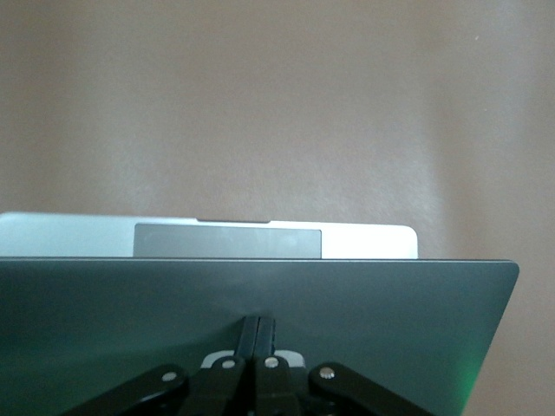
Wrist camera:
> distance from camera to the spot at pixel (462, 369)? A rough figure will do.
Roughly 17 centimetres.
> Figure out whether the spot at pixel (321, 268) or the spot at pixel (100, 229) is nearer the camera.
The spot at pixel (321, 268).
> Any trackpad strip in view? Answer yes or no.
Yes.
